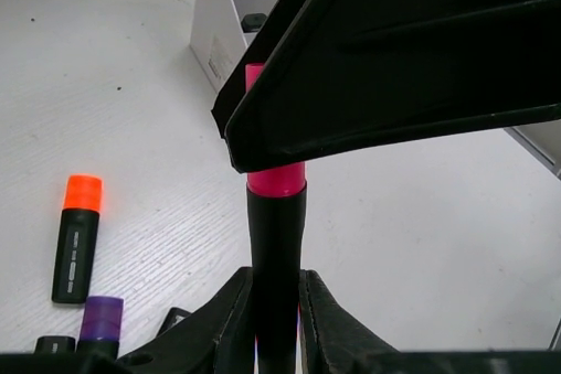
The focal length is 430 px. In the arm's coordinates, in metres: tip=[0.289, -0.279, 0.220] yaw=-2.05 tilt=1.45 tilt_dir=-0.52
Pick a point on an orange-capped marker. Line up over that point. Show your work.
Orange-capped marker: pixel (78, 215)
Going straight down, the gripper lands at: (277, 277)
Gap right in the image ~ -0.107 m
Gap up in the image ~ 0.121 m
Image right, in the arm's axes = (cos(yaw), sin(yaw)) = (cos(-2.05), sin(-2.05)) = (-0.461, -0.887)
Image up, in the arm's axes = (-sin(yaw), cos(yaw)) = (0.887, -0.461)
Move = gap right * image right + gap up * image up = -0.107 * (-0.461, -0.887) + 0.121 * (0.887, -0.461) = (0.157, 0.039) m
Goal = tip + move = (0.289, -0.279) + (0.157, 0.039) = (0.446, -0.240) m
Length of the move = sqrt(0.157**2 + 0.039**2) = 0.162 m
Lined up before moving (within 0.02 m)? 0.162 >= 0.02, so no
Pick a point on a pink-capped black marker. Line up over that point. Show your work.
Pink-capped black marker: pixel (275, 190)
Going straight down, the gripper lands at: (277, 277)
Gap right in the image ~ -0.014 m
Gap up in the image ~ 0.003 m
Image right, in the arm's axes = (cos(yaw), sin(yaw)) = (cos(-2.05), sin(-2.05)) = (-0.461, -0.887)
Image up, in the arm's axes = (-sin(yaw), cos(yaw)) = (0.887, -0.461)
Move = gap right * image right + gap up * image up = -0.014 * (-0.461, -0.887) + 0.003 * (0.887, -0.461) = (0.009, 0.011) m
Goal = tip + move = (0.289, -0.279) + (0.009, 0.011) = (0.298, -0.268) m
Length of the move = sqrt(0.009**2 + 0.011**2) = 0.014 m
Lined up before moving (within 0.02 m)? 0.014 < 0.02, so yes
